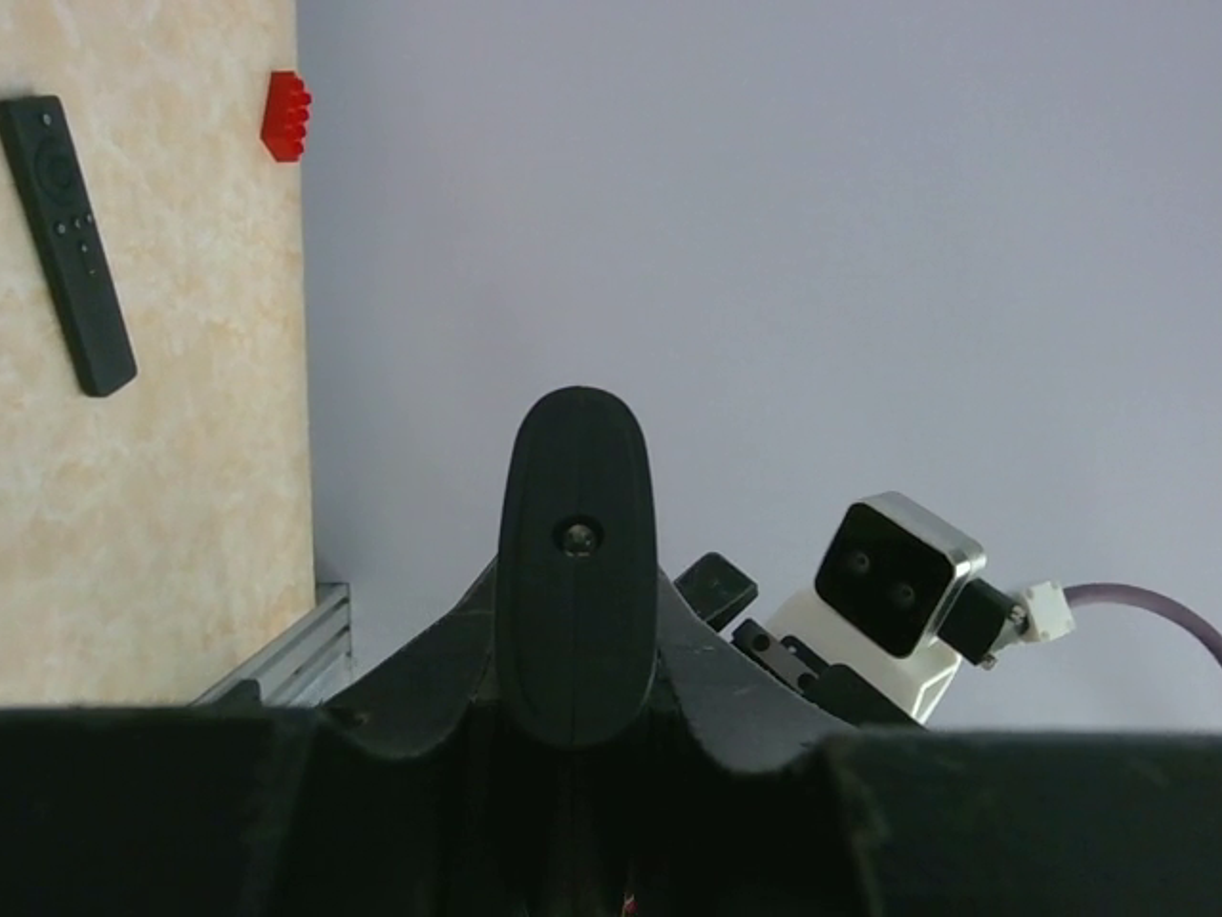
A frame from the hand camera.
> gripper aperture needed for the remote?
3.3 cm
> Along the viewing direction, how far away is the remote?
39.0 cm
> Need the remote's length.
14.9 cm
